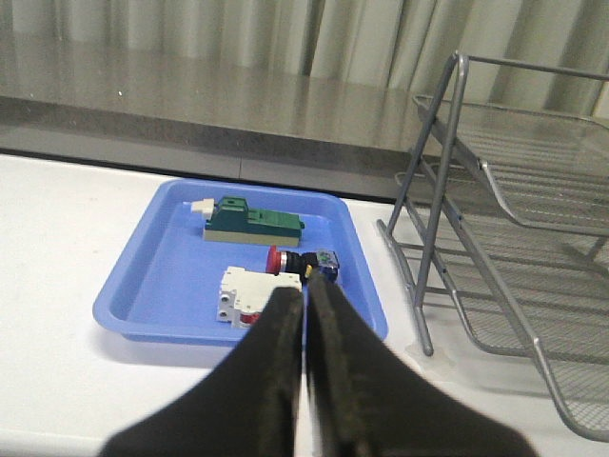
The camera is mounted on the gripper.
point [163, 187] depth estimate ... 0.62m
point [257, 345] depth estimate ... 0.08m
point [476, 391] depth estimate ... 0.42m
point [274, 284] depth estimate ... 0.45m
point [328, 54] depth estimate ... 1.15m
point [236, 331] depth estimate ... 0.39m
